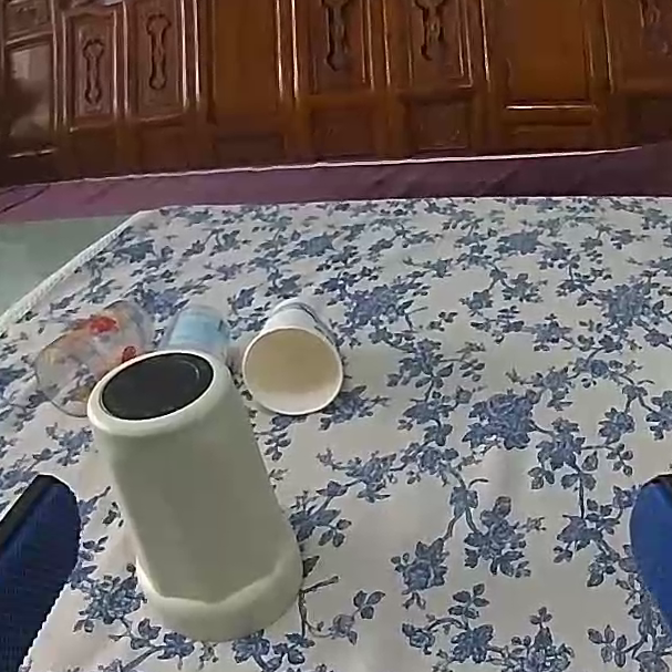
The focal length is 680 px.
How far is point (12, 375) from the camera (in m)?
0.594
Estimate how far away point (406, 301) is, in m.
0.633
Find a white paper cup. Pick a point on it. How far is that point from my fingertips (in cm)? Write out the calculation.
Where the fingertips would meet: pixel (361, 483), depth ≈ 12.9 cm
White paper cup: pixel (293, 375), depth ≈ 49.1 cm
Forward = object depth − fingertip depth = 49.1 − 12.9 = 36.2 cm
Right of the fingertips ≈ -4.6 cm
Down from the fingertips ≈ 2.2 cm
Total distance = √(forward² + right² + down²) = √(36.2² + (-4.6)² + 2.2²) = 36.6 cm
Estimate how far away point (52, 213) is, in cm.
149.9
